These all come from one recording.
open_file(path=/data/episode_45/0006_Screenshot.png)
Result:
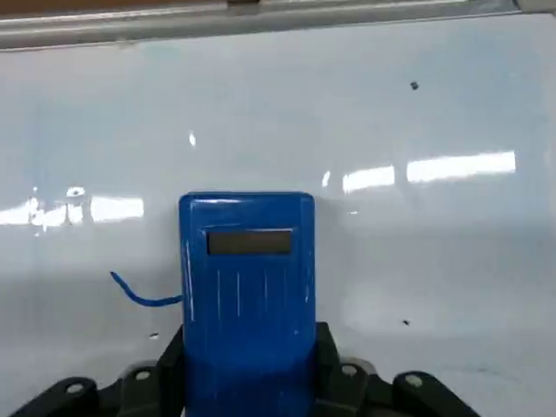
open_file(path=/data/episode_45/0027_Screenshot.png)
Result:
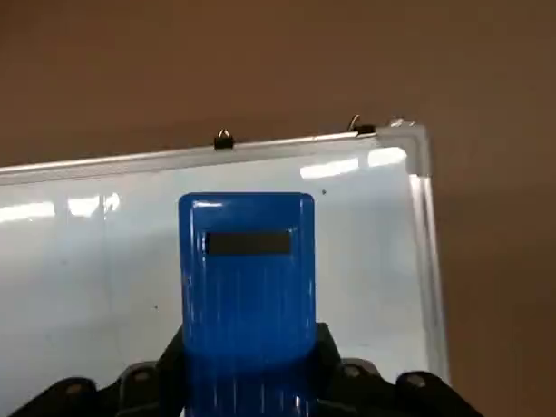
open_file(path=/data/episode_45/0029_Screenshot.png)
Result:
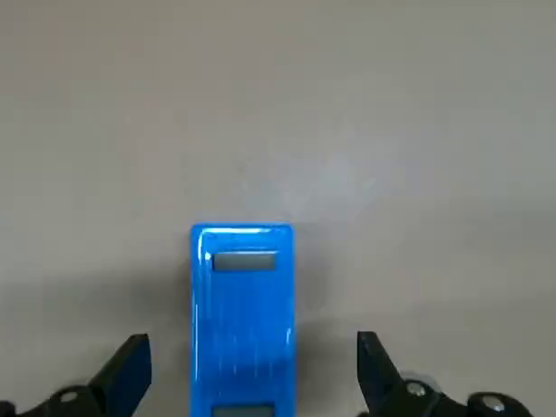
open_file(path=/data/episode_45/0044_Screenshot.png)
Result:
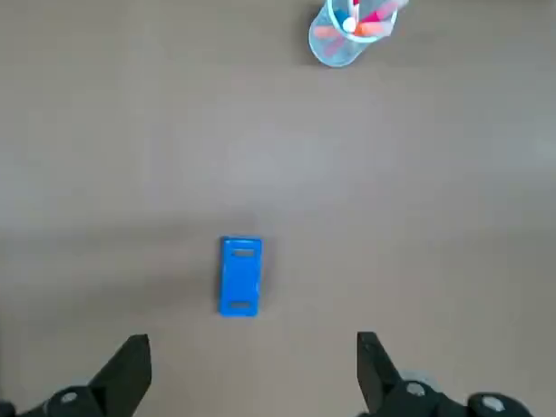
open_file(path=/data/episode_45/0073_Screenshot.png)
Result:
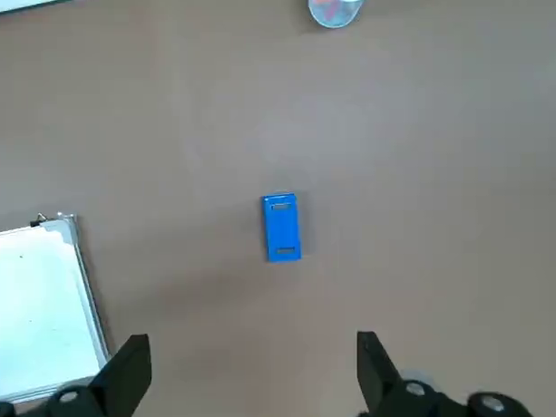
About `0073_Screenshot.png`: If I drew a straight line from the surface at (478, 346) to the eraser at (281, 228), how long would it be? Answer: A string stretched from the surface at (478, 346) to the eraser at (281, 228) would measure 0.421 m.
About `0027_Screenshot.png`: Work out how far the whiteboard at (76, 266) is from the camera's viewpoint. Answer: The camera is separated from the whiteboard at (76, 266) by 0.289 m.
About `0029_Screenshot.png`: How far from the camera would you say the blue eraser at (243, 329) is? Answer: The range from the camera to the blue eraser at (243, 329) is 0.168 m.
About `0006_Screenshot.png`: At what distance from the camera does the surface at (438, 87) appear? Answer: Along the camera's viewing axis, the surface at (438, 87) is 0.172 m out.
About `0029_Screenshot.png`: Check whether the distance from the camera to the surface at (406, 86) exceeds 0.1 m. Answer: Yep.
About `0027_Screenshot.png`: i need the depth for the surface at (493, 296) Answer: The distance between the lens and the surface at (493, 296) is 0.325 m.
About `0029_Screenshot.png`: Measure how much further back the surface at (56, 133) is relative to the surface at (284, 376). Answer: Relative to the camera, the surface at (56, 133) is deeper than the surface at (284, 376) by 0.039 m.
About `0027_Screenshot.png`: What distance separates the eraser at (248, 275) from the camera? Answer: From where the picture was taken, the eraser at (248, 275) is about 0.124 m away.
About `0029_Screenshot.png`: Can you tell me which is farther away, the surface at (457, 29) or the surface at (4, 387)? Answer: Of the two, the surface at (457, 29) and the surface at (4, 387), the farther is the surface at (457, 29).
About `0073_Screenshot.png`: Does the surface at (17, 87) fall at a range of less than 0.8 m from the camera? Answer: Yep.
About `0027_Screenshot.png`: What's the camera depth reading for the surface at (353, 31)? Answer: From the look of it, the surface at (353, 31) is 0.314 m from the camera.
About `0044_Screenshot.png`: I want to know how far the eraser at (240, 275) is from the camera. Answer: The eraser at (240, 275) lies at roughly 0.473 m from the camera.
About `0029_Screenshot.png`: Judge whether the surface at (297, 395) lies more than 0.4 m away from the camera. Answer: Nope.
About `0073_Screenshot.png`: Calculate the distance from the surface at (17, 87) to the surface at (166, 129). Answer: The segment joining the surface at (17, 87) and the surface at (166, 129) has a length of 0.244 m.
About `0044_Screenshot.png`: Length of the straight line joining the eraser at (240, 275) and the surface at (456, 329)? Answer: The vector from the eraser at (240, 275) to the surface at (456, 329) has a length of 0.367 m.
